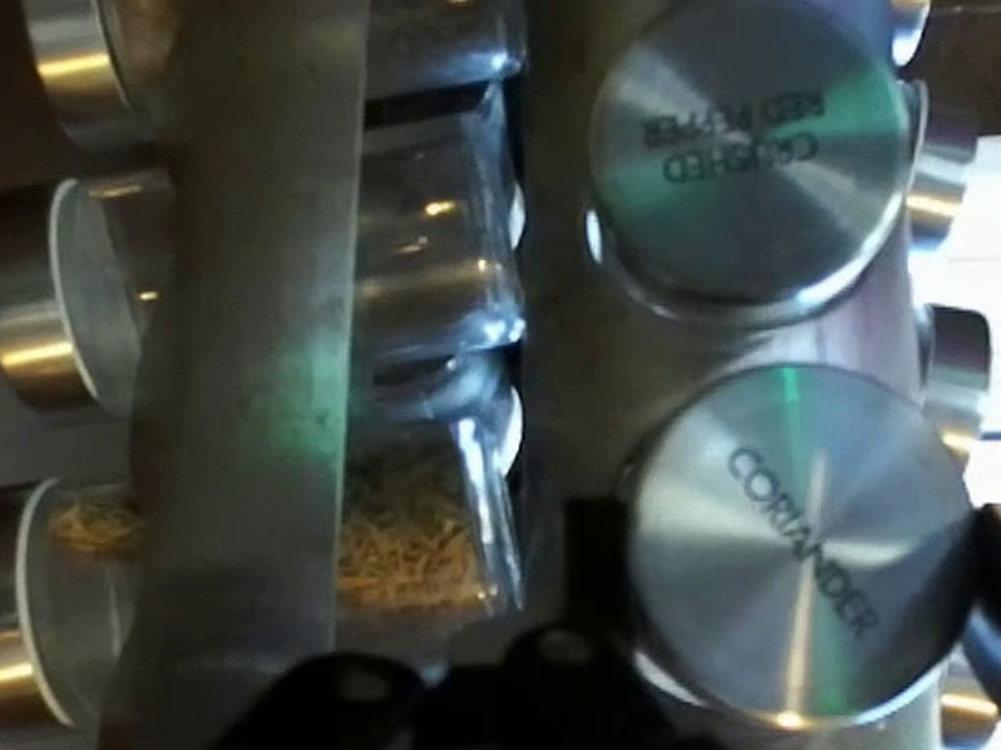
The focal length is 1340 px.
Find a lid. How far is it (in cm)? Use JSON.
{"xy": [796, 499], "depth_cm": 15.5}
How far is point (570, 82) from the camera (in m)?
0.191
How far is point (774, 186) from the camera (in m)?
0.172
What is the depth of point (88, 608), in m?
0.185
